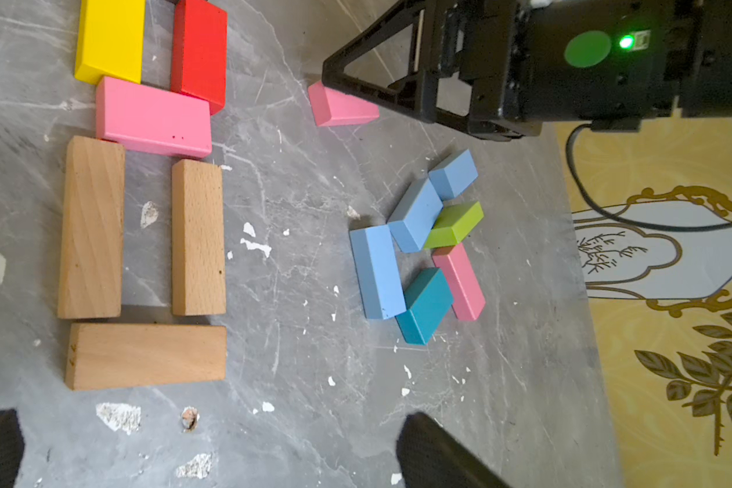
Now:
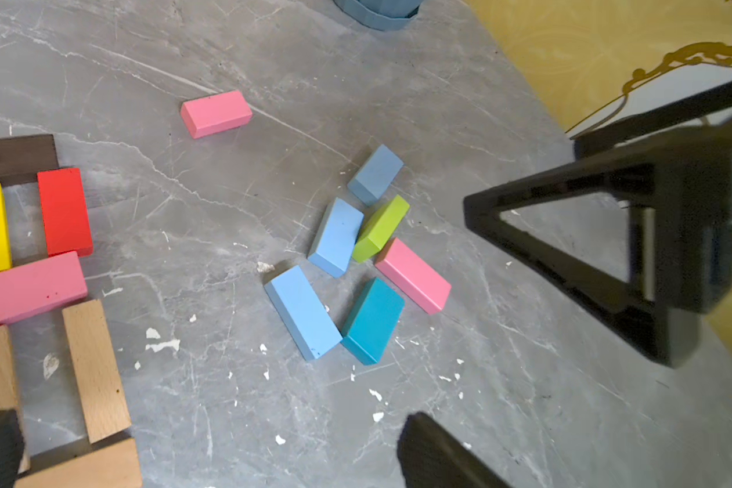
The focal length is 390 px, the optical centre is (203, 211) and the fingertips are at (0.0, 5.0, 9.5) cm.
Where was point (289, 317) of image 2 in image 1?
[370, 270]
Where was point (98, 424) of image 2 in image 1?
[195, 298]
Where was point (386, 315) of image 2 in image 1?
[439, 305]
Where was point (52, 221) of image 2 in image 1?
[190, 57]
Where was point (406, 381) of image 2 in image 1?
[430, 370]
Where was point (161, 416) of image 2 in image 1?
[241, 316]
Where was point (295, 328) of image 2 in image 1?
[372, 283]
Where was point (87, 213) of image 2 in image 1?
[225, 68]
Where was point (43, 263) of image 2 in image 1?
[174, 97]
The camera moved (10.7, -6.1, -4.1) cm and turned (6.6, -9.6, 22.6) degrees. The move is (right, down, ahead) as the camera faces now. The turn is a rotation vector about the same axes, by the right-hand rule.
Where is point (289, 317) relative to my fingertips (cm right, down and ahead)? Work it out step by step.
In image 1: (370, 270)
Lens distortion: small
Without the rotation = (370, 270) rotated by (-6.6, 9.6, -22.6) degrees = (477, 233)
Disparity in x = 477 - 289 = 188 px
Pixels from centre = 477 - 203 = 274 px
Depth = (focal length × move right - pixels from centre × move ahead) / disparity = (390 × 10.7 - 274 × (-4.1)) / 188 = (4173 - (-1123.4)) / 188 = 5296.4 / 188 = 28.2 cm
Right of the camera ≈ 6.2 cm
Down from the camera ≈ 7.1 cm
Offset = (right, down, depth) - fingertips = (6.2, 7.1, 28.2) - (0.0, 5.0, 9.5) = (6.2, 2.1, 18.7) cm
Between the fingers? no
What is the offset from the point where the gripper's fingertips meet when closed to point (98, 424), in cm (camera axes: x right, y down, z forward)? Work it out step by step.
In image 1: (195, 298)
Lens distortion: small
Without the rotation = (195, 298) rotated by (-6.6, 9.6, -22.6) degrees = (305, 331)
Disparity in x = 305 - 98 = 207 px
Pixels from centre = 305 - 203 = 102 px
Depth = (focal length × move right - pixels from centre × move ahead) / disparity = (390 × 10.7 - 102 × (-4.1)) / 207 = (4173 - (-418.2)) / 207 = 4591.2 / 207 = 22.2 cm
Right of the camera ≈ -6.0 cm
Down from the camera ≈ 11.4 cm
Offset = (right, down, depth) - fingertips = (-6.0, 11.4, 22.2) - (0.0, 5.0, 9.5) = (-6.0, 6.4, 12.7) cm
Between the fingers? no
